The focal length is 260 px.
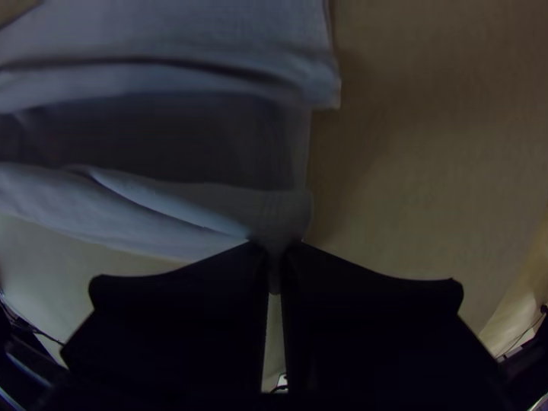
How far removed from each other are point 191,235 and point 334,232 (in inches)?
4.14

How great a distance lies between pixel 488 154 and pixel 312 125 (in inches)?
6.42

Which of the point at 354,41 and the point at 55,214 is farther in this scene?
the point at 55,214

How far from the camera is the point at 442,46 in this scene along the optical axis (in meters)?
0.135

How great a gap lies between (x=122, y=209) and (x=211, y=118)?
9.1 cm

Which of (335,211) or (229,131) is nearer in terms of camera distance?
(229,131)

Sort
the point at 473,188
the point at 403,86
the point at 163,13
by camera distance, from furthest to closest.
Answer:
the point at 473,188 → the point at 403,86 → the point at 163,13

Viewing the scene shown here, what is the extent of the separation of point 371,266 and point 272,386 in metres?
0.238

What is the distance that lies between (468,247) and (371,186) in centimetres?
14.1

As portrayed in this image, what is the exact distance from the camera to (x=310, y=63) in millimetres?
141

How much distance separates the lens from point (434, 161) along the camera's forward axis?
173 millimetres

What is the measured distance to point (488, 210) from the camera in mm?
192

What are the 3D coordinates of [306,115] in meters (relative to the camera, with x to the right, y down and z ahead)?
(0.020, -0.055, 0.153)

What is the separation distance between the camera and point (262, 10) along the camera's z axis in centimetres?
12.8

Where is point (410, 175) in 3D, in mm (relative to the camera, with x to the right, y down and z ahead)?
(103, -20, 178)

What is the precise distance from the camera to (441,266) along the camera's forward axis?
217 millimetres

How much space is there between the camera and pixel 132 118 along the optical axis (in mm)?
145

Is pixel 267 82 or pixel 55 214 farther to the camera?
pixel 55 214

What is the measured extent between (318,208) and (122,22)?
0.652 feet

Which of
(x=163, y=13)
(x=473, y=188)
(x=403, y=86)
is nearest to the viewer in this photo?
(x=163, y=13)

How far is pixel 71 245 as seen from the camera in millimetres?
211

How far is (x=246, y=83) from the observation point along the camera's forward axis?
137 mm

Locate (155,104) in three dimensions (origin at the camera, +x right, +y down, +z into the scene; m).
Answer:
(-0.074, -0.061, 0.142)
